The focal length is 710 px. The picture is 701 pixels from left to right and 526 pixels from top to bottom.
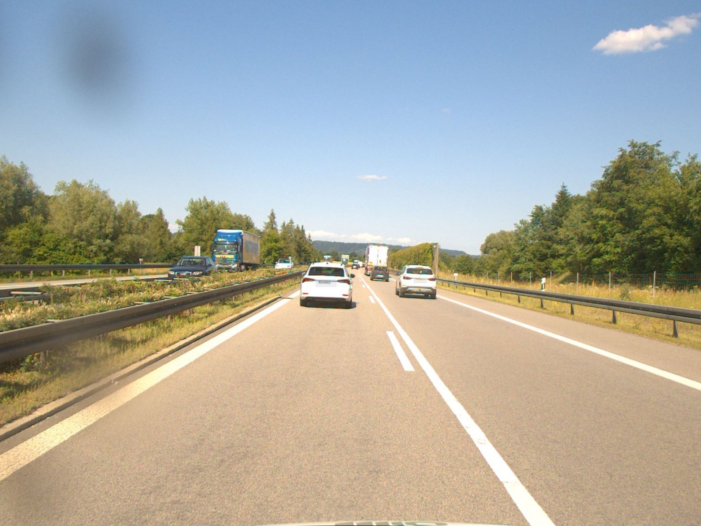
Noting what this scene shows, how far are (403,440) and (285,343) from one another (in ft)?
23.6

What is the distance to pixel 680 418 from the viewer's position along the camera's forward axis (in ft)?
24.0

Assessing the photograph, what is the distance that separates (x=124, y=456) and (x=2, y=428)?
4.39 ft

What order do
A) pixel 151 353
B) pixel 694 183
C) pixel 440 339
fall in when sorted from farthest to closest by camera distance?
pixel 694 183 > pixel 440 339 > pixel 151 353

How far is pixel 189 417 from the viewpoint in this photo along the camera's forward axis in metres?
6.90

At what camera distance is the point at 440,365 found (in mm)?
10560

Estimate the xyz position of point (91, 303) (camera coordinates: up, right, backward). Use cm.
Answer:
(-57, -383, -1049)

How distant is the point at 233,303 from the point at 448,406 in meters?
14.6

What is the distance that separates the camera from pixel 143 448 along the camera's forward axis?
5.73 meters

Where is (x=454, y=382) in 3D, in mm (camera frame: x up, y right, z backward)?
(-1457, 1330, -9089)

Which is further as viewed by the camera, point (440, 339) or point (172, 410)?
point (440, 339)

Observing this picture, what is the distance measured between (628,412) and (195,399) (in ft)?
15.3

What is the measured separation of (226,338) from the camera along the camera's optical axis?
13620 millimetres

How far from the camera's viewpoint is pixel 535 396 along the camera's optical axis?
827 cm

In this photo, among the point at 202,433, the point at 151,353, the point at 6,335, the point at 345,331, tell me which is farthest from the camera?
the point at 345,331

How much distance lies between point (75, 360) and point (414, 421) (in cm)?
487

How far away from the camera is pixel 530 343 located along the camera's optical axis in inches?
556

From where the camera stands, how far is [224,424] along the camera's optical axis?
21.9 feet

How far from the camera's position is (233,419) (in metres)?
6.79

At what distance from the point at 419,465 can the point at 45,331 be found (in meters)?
4.76

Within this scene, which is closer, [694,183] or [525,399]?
[525,399]

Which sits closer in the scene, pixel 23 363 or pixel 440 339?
pixel 23 363

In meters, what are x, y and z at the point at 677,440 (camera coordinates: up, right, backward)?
(-1.50, 2.90, -6.28)
